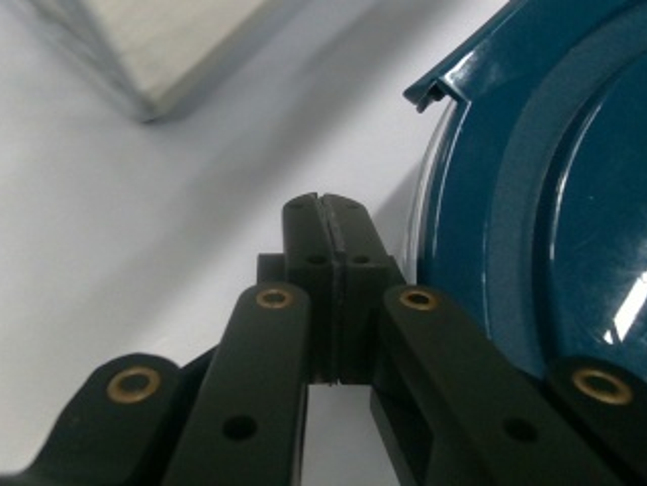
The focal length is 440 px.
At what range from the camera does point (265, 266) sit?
9.2 centimetres

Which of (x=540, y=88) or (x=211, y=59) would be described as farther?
(x=211, y=59)

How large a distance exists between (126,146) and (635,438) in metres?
0.140

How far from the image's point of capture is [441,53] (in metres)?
0.156

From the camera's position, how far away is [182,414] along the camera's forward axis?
61 millimetres

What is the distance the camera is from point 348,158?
0.145 m

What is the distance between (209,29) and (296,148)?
4.6 cm

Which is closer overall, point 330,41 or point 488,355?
point 488,355

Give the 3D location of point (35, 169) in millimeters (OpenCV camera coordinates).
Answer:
(-92, -24, 132)

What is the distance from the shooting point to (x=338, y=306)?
0.085 metres

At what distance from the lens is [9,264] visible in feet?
0.409

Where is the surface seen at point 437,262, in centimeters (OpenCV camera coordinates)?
(2.4, 0.4, 9.6)

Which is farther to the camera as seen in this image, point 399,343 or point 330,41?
point 330,41

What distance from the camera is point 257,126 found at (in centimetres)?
14.3

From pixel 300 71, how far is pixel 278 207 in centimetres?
4.9

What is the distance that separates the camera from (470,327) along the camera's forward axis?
71 mm

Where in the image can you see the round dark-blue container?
[591,203]
